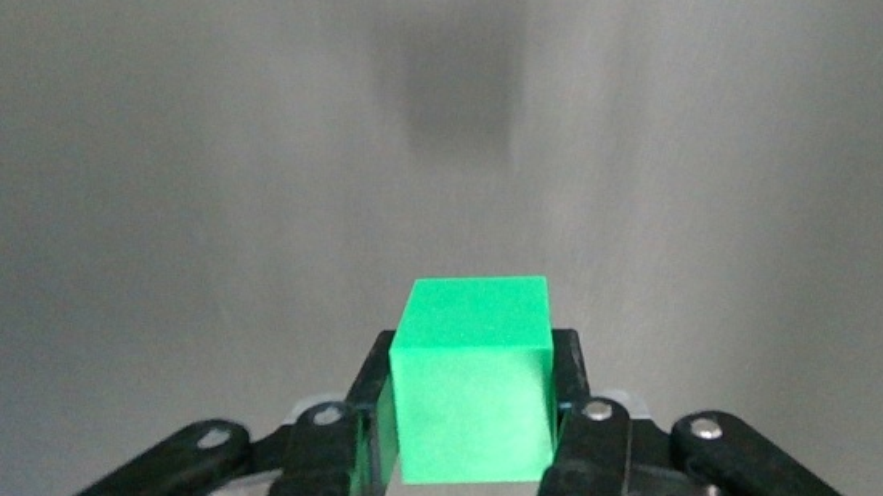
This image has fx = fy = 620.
the green cube near column 472, row 384 width - 1.4 in
depth of the green cube near column 472, row 384 - 5.3 in
